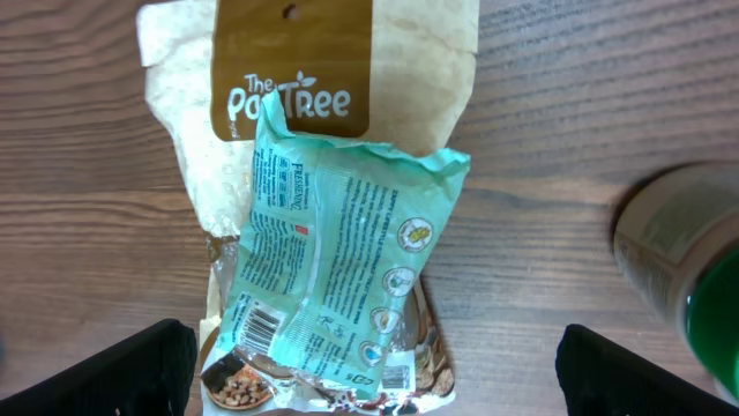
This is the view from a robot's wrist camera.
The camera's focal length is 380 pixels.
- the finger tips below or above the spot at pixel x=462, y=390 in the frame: above
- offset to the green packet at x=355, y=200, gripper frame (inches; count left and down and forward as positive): [0, -1, 2]
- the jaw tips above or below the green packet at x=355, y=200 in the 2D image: below
